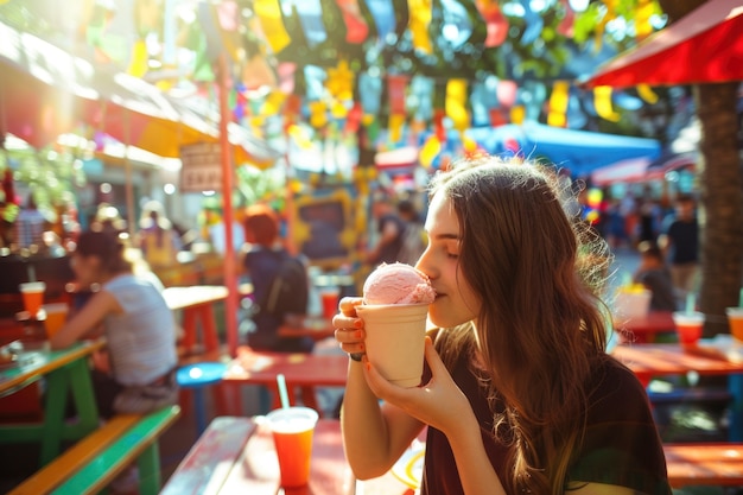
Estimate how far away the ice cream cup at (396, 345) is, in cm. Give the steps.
Edge pixels: (399, 304), (399, 386)
True size ≈ 18.5 cm
Apparent size = 386 − 304 = 82 px
Focal length ≈ 540 px
Depth = focal length × true size ÷ apparent size = 540 × 18.5 ÷ 82 = 121.8 cm
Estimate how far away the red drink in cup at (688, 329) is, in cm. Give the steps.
Edge pixels: (688, 311), (688, 346)
True size ≈ 22.5 cm
Apparent size = 346 − 311 = 35 px
Depth = focal length × true size ÷ apparent size = 540 × 22.5 ÷ 35 = 347.1 cm
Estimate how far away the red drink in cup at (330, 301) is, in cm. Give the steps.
Edge pixels: (329, 287), (329, 319)
True size ≈ 28.6 cm
Apparent size = 319 − 287 = 32 px
Depth = focal length × true size ÷ apparent size = 540 × 28.6 ÷ 32 = 482.6 cm
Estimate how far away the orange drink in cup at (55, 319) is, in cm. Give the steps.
Edge pixels: (50, 303), (50, 337)
True size ≈ 22.1 cm
Apparent size = 337 − 303 = 34 px
Depth = focal length × true size ÷ apparent size = 540 × 22.1 ÷ 34 = 351.0 cm
